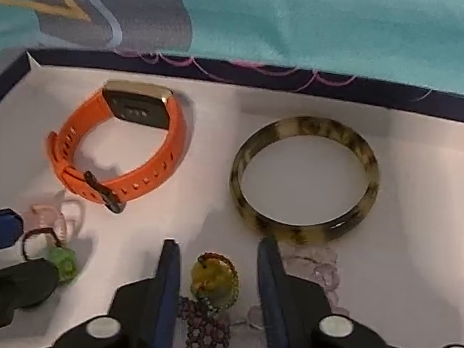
The estimated width of the orange watch is 65 mm.
As far as I can tell, the orange watch is 196 mm from the camera.
